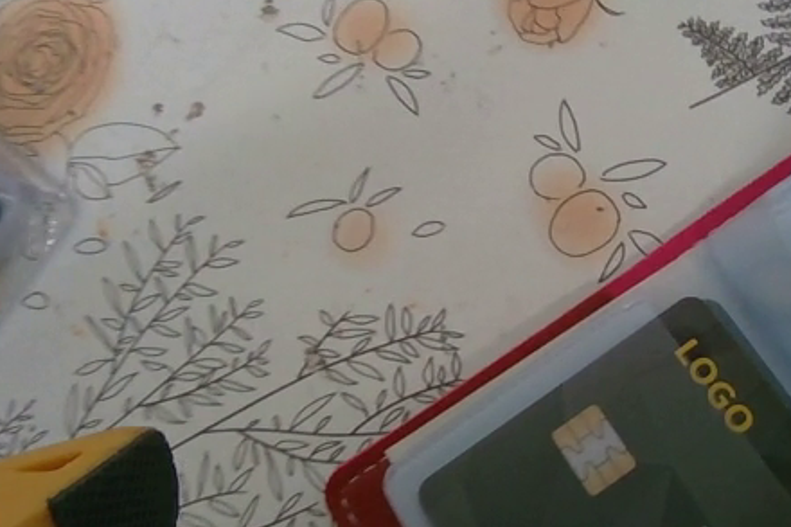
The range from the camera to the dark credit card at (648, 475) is 11 centimeters.
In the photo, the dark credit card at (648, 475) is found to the right of the gripper.
